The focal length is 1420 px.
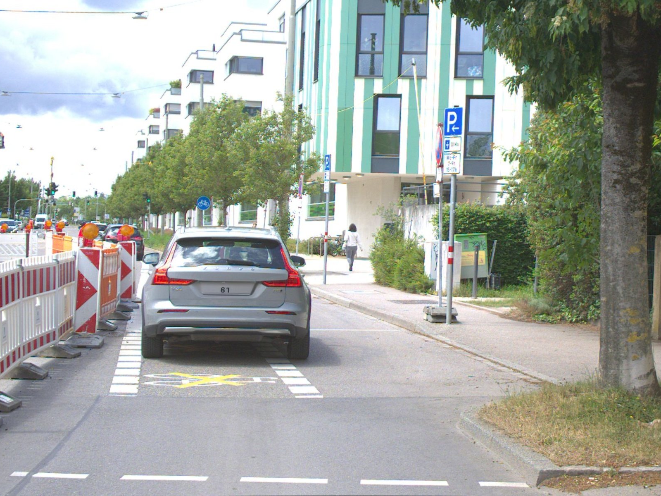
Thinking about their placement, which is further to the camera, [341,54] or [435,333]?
[341,54]

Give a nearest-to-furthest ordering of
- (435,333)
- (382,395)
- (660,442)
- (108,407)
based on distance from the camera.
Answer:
(660,442), (108,407), (382,395), (435,333)

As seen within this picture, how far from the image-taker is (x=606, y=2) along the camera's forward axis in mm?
7962

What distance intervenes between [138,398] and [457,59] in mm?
46362

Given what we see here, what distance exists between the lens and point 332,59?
2334 inches

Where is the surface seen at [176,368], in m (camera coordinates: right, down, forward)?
(-1.62, 1.26, 14.85)

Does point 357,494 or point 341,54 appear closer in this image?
point 357,494

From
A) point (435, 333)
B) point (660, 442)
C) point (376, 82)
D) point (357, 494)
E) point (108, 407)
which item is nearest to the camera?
point (357, 494)

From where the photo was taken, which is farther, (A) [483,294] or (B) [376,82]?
(B) [376,82]

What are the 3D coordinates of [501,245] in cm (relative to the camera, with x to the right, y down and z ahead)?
(379, -6, 3136)

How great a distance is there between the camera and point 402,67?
57.9 metres

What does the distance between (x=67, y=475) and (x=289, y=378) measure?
18.7 ft

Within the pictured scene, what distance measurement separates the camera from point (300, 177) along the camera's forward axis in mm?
44065

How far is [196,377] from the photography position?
13.9 meters

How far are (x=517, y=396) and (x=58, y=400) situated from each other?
4114mm

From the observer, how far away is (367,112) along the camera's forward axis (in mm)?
58159

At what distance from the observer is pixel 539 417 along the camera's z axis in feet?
34.3

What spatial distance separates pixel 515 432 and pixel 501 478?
895mm

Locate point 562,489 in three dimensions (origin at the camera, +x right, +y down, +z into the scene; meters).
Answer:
(1.34, 1.38, 8.19)

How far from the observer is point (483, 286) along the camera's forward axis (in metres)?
30.0

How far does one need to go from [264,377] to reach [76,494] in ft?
20.3

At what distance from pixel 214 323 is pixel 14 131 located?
67.9m

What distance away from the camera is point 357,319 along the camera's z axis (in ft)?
77.3
